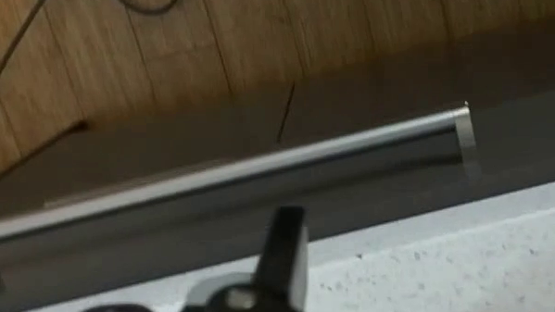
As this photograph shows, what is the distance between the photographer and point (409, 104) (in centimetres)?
70.7

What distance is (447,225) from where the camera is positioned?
365 mm

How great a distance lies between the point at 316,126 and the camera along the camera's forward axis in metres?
0.738

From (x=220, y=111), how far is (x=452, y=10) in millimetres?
457

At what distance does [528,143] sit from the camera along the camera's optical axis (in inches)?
16.69

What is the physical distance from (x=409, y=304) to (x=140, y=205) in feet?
0.666

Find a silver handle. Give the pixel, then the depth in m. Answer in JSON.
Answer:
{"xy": [215, 173], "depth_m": 0.438}

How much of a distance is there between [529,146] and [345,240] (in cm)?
13.5

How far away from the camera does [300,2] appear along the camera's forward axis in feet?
3.971

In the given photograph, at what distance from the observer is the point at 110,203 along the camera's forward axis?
47.4cm

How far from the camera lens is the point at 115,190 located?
1.567ft

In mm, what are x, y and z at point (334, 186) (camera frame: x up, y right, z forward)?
(-20, 37, 442)

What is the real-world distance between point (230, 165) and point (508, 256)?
181 millimetres

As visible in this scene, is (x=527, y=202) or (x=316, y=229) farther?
(x=316, y=229)

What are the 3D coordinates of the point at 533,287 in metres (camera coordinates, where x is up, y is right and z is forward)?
(-0.072, 0.139, 0.355)

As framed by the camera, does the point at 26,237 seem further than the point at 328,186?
Yes

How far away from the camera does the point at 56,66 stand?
128.5 centimetres

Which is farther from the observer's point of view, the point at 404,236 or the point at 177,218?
the point at 177,218

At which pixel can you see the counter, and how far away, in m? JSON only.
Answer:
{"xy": [548, 271], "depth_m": 0.353}
